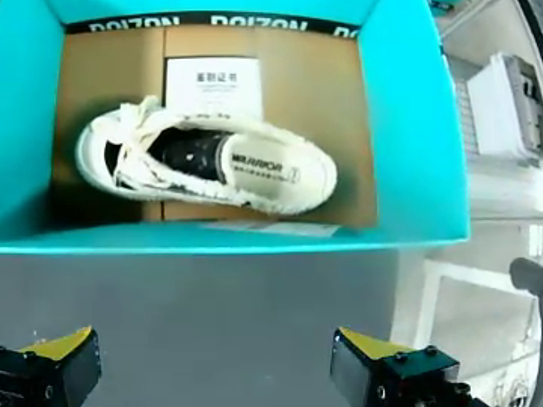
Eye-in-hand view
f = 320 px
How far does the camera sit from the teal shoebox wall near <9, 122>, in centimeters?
That's 21.9 cm.
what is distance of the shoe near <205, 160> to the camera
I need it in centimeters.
Around 25.7 cm.
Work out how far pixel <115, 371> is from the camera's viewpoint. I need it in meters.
0.312 m from the camera.
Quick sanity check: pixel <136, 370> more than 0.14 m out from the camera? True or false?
True.
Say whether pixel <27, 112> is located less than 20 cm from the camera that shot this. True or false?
False.
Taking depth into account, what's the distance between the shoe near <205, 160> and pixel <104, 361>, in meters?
About 0.271 m.
